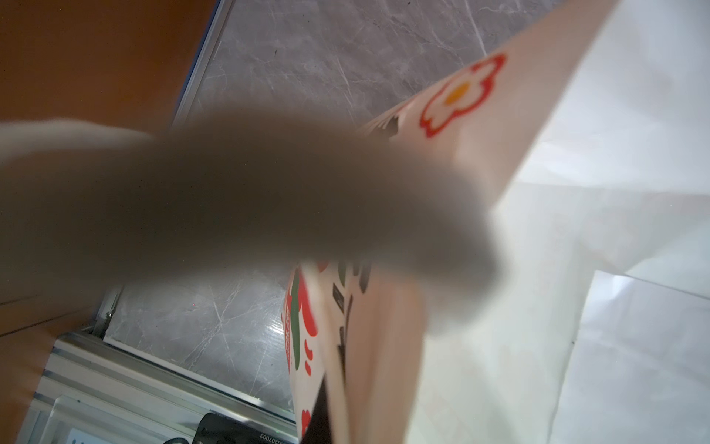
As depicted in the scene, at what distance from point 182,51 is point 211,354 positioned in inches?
15.39

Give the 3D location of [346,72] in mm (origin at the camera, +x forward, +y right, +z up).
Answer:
(349, 0, 191)

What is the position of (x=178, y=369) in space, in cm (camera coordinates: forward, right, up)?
(33.4, -22.6, -19.1)

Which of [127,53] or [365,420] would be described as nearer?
[365,420]

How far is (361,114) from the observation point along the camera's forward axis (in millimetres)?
348

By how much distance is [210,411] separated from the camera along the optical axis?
33.4 cm

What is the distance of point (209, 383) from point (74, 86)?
35.4 centimetres

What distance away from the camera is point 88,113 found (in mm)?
267

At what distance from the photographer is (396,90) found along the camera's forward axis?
1.148 ft

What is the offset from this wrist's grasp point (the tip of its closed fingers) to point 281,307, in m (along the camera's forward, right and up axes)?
(0.244, -0.087, -0.063)

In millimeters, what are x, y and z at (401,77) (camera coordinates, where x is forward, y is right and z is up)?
(351, 77, 185)

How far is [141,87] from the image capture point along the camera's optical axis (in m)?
0.313

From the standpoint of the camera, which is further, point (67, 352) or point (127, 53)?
point (67, 352)

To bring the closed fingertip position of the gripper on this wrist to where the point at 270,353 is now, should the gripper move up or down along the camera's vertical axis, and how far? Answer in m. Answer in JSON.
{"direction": "down", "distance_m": 0.120}

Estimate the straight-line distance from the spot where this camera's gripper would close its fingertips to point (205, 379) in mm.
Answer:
343

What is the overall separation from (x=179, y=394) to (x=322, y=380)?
1.229ft

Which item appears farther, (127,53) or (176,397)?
(176,397)

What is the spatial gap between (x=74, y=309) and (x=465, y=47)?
0.641 meters

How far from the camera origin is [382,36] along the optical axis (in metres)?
0.352

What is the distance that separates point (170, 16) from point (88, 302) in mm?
383

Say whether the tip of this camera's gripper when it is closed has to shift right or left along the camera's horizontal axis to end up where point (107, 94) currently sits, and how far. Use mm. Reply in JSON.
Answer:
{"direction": "left", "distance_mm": 267}

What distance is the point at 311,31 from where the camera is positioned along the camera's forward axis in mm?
350

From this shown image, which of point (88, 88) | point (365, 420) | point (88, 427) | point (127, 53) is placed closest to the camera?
point (365, 420)

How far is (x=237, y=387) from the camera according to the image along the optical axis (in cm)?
33.4

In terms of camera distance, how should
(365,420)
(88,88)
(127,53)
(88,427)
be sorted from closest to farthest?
(365,420), (88,88), (127,53), (88,427)

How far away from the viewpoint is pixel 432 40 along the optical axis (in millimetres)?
353

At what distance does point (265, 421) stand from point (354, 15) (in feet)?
1.767
